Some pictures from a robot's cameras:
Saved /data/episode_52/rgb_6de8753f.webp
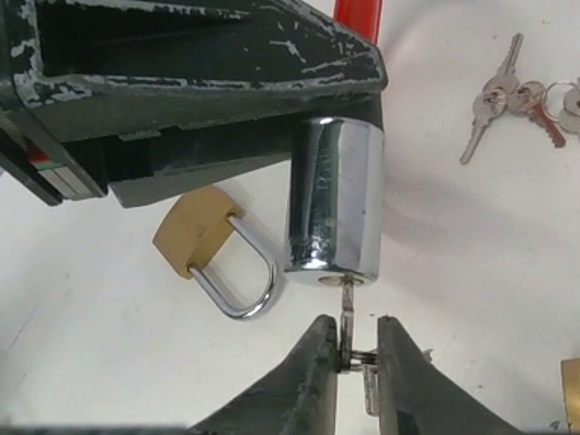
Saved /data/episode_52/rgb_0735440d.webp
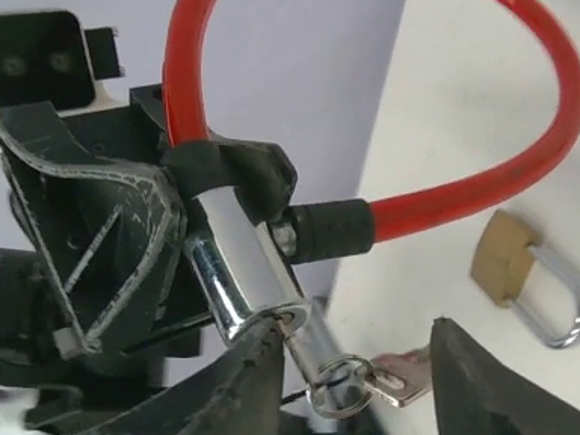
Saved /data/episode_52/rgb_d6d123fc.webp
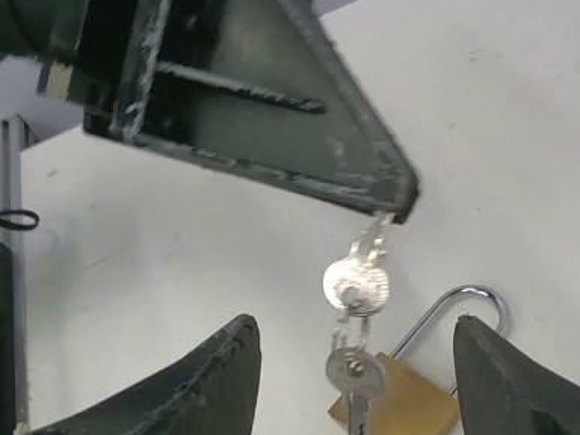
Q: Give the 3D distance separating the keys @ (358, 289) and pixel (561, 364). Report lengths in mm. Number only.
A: 187
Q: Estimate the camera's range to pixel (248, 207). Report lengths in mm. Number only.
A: 456
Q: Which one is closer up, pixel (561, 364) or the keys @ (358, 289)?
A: keys @ (358, 289)
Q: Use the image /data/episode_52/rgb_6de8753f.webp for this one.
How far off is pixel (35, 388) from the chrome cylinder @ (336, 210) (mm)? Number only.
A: 378
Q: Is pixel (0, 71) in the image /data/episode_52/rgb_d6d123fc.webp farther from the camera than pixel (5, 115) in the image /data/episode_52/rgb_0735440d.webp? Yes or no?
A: yes
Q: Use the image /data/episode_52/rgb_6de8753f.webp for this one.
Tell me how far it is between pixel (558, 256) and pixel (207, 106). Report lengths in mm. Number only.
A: 177
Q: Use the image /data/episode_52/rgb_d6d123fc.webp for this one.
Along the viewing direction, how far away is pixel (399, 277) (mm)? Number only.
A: 366
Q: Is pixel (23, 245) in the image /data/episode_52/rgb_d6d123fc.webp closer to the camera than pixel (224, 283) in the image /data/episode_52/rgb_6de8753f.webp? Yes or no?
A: no
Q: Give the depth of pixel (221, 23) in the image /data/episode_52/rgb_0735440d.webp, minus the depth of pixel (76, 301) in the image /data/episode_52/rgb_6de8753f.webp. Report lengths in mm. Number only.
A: 259
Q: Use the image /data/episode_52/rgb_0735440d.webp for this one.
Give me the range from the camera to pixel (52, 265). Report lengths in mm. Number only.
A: 213
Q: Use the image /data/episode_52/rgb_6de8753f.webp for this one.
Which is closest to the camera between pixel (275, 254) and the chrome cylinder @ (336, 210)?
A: chrome cylinder @ (336, 210)
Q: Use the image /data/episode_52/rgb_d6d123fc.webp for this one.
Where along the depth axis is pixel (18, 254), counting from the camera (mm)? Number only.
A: 502
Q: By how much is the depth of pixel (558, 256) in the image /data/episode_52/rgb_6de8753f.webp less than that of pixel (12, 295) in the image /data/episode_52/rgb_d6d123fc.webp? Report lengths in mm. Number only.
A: 223
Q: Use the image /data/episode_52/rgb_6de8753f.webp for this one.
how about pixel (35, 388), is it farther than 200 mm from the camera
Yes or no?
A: yes
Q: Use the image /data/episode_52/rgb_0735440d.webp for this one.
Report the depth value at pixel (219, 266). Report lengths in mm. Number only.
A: 155
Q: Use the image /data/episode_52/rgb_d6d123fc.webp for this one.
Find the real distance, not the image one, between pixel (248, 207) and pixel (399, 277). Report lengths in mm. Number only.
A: 141
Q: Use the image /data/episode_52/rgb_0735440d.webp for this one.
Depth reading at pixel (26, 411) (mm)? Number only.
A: 357
